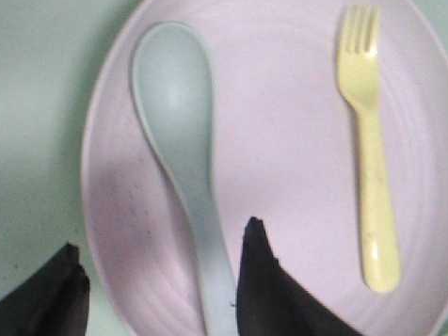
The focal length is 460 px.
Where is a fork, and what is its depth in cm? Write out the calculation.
Location: (357, 52)
Edge pixels: (354, 6), (379, 291)
Apparent size = sqrt((379 - 354)**2 + (291 - 6)**2) = 286 px
Actual size ~ 15.8 cm
Distance from the camera = focal length * actual size / apparent size = 460 * 15.8 / 286 = 25.4 cm
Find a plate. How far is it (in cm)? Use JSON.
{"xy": [283, 144], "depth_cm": 23.8}
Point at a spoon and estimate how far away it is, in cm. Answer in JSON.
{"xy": [172, 94], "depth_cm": 21.0}
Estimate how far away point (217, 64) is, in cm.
22.1
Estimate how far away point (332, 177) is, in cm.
25.3
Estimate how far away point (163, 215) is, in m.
0.21
